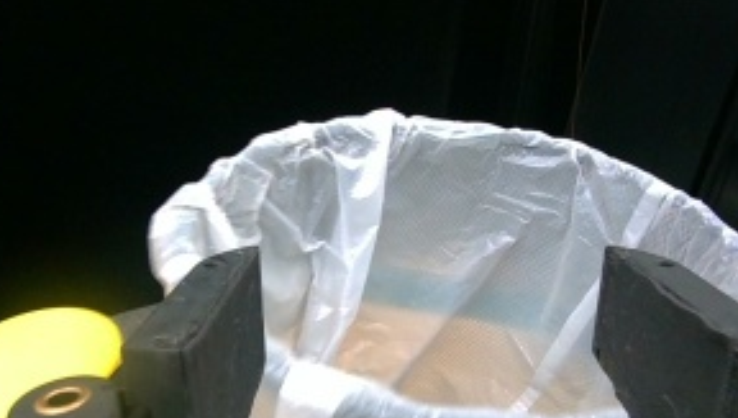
Q: Which is closer to the camera if you compare pixel column 641, row 362 and pixel column 216, row 137?
A) pixel column 216, row 137
B) pixel column 641, row 362
A: B
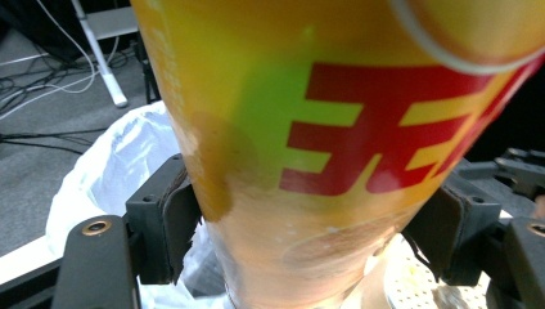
Q: Which is closer to the camera if you compare pixel column 109, row 45 and pixel column 97, row 106?
A) pixel column 97, row 106
B) pixel column 109, row 45
A: A
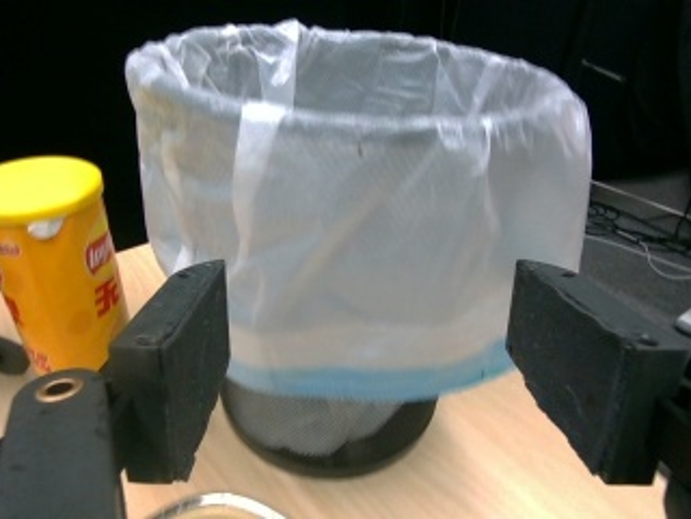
Q: Which is closer to the camera if you compare pixel column 48, row 314 and pixel column 182, row 154?
A) pixel column 48, row 314
B) pixel column 182, row 154
A: B
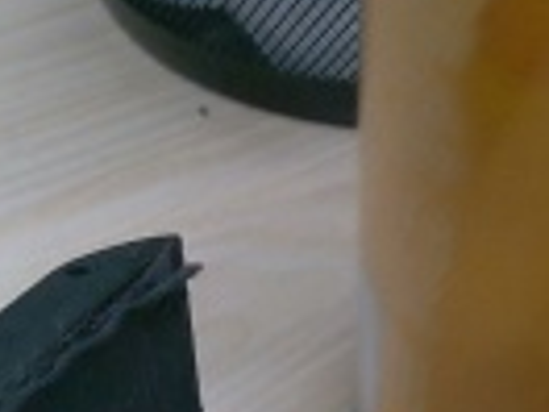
Q: Which is closer to the camera if you compare pixel column 18, row 6 and pixel column 388, row 106?
A) pixel column 18, row 6
B) pixel column 388, row 106
A: B
